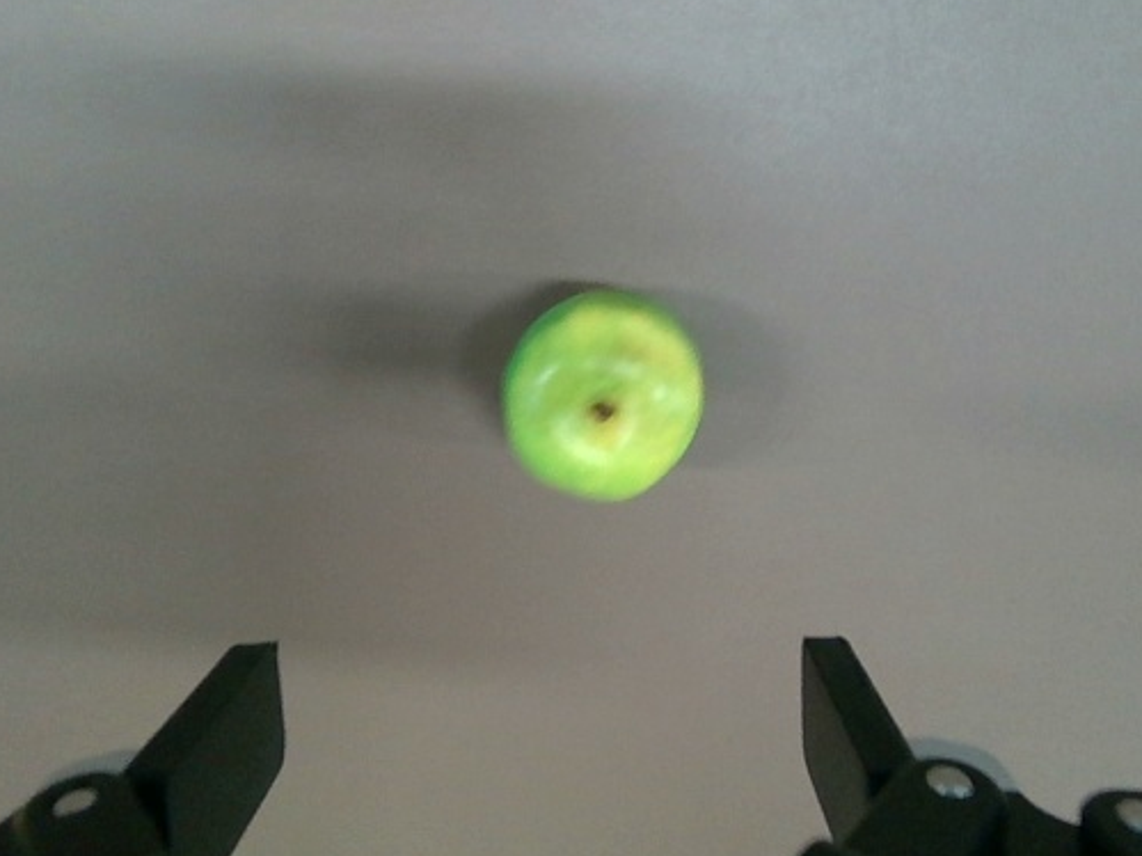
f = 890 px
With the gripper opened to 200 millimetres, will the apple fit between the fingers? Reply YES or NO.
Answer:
YES
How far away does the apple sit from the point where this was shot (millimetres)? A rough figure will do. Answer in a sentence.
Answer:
Seen from the camera, the apple lies at a depth of 329 millimetres.
